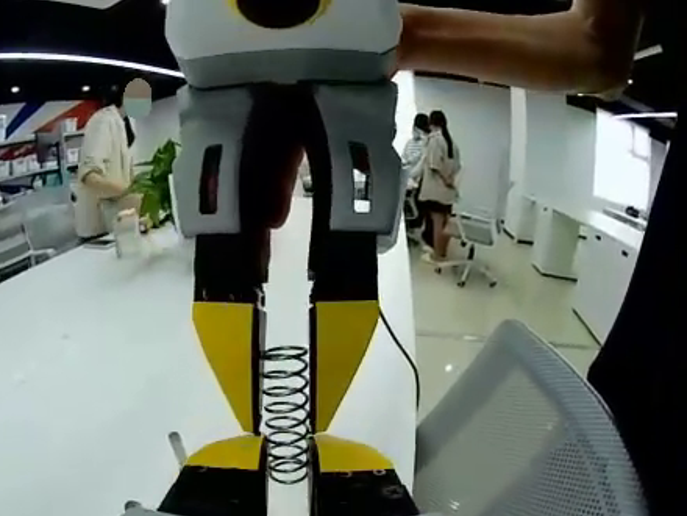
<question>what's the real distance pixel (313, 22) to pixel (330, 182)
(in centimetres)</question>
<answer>5.3 cm</answer>
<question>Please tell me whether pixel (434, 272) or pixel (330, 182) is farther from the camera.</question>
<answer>pixel (434, 272)</answer>
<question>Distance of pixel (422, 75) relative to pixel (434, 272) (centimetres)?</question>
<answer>372.7 cm</answer>
